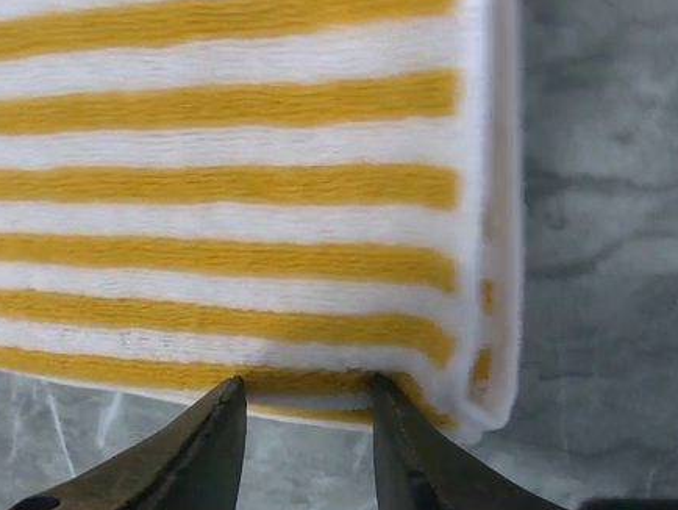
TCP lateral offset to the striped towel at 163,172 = left: 3.6 cm
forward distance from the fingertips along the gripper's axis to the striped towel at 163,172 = 4.2 cm
